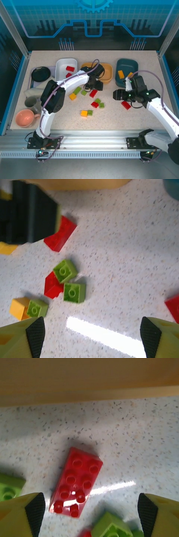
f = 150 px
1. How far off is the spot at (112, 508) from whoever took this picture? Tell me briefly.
Around 171 mm.
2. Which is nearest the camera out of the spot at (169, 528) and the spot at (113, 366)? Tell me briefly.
The spot at (169, 528) is closer.
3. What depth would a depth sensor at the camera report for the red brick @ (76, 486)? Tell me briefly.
Depth: 137 mm.
